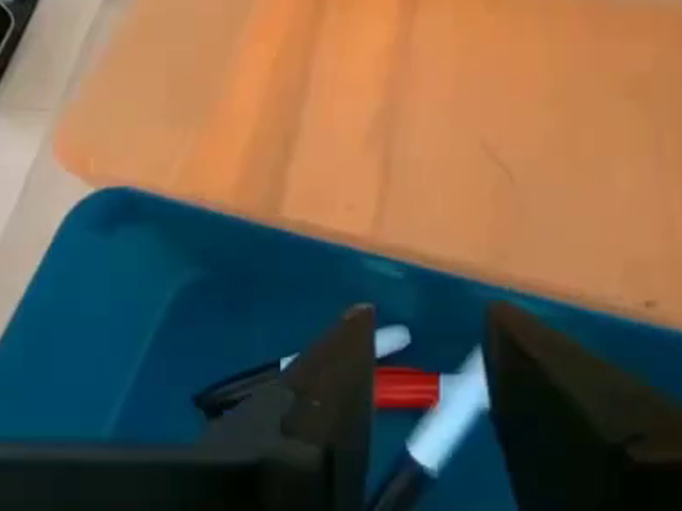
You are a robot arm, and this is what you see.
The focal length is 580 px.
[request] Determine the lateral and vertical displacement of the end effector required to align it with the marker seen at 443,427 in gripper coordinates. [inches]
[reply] Move 0.7 in right and 3.5 in down.
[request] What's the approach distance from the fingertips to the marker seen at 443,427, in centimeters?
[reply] The marker seen at 443,427 is 7.7 cm ahead.
